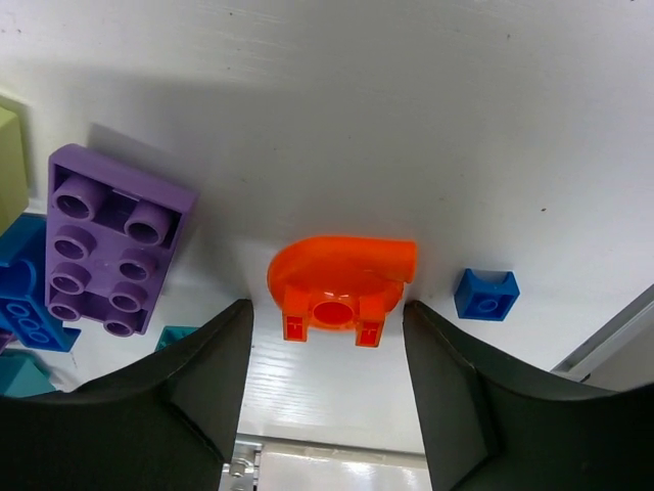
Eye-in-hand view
Prompt: If the robot picked up the orange lego located at column 332, row 283, which horizontal direction would it need to carry it to reach the purple brick located at column 117, row 217?
Response: left

Prompt: Is the lime green brick located at column 12, row 163 right of the claw?
Response: no

Prompt: In this photo, is the small blue brick located at column 480, row 301 on the left or the right side of the gripper?
Response: right

Prompt: On screen, is the purple brick located at column 117, row 217 positioned down or up compared with the small blue brick located at column 480, row 301?
Response: up

Prompt: For moving the lime green brick located at column 12, row 163 to the small blue brick located at column 480, row 301, state the direction in the image: up or down.
Response: down

Prompt: Which direction in the image, down or up, should the orange lego located at column 332, row 283 be moved toward the lime green brick located at column 12, row 163?
Response: up

